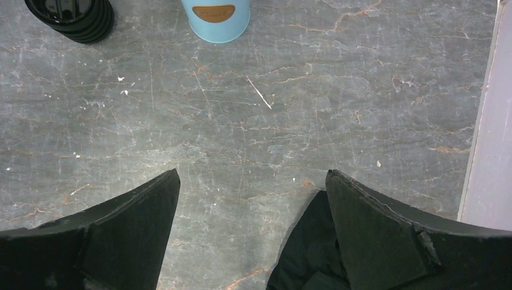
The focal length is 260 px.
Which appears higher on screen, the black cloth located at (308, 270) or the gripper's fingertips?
The gripper's fingertips are higher in the picture.
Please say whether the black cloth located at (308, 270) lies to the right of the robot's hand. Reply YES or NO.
YES
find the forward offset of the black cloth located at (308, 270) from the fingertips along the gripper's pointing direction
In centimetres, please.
Looking down the gripper's axis, the fingertips are behind the black cloth located at (308, 270) by 1.5 cm.
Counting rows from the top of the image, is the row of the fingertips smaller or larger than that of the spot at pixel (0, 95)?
The row number is larger for the fingertips.
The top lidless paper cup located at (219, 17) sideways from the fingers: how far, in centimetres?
Compared with the fingertips, the top lidless paper cup located at (219, 17) sits off to the side by 4.8 cm left.
